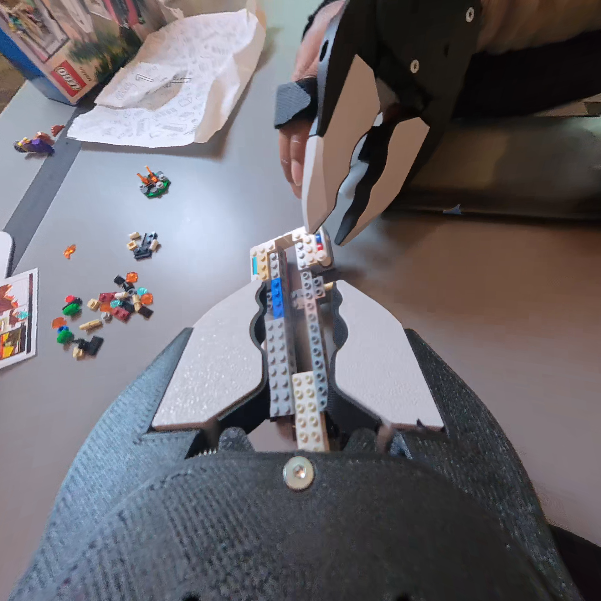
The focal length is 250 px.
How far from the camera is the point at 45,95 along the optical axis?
387 millimetres

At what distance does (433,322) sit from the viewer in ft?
0.611

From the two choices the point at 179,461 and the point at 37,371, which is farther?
the point at 37,371

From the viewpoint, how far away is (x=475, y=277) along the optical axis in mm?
194

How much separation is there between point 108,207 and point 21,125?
0.878 feet

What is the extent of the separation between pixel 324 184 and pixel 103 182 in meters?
0.297

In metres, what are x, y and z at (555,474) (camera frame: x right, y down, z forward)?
(0.146, 0.100, 0.145)

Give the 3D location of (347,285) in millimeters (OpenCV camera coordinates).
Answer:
(23, -7, 122)

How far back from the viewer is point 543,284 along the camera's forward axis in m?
0.184

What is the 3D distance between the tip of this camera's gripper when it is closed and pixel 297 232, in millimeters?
71

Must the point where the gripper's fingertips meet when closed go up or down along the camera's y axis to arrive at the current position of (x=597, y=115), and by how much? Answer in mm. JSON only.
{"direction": "up", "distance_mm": 160}

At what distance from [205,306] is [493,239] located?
244mm

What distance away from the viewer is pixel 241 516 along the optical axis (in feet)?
0.144

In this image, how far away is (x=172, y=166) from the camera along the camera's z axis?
29.2 centimetres

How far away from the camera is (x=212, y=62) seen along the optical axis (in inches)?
13.94

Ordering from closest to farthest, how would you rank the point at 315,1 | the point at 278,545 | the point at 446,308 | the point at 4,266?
the point at 278,545 < the point at 446,308 < the point at 4,266 < the point at 315,1

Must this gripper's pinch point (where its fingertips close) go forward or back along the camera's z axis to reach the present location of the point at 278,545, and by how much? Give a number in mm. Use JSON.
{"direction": "back", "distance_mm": 103}

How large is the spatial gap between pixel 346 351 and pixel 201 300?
0.172 meters

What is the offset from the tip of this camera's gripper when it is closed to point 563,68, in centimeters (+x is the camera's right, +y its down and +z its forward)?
(23.9, -20.2, 8.4)

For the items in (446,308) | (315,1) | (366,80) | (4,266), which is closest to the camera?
(366,80)

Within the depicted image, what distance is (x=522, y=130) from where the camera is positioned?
0.722 feet

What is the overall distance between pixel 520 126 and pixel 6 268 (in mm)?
518

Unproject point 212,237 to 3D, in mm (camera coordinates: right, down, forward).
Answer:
(-85, -61, 245)

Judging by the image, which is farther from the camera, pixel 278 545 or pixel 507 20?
pixel 507 20

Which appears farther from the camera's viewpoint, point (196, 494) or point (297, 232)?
point (297, 232)

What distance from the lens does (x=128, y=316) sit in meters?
0.225

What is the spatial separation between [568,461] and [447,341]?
88mm
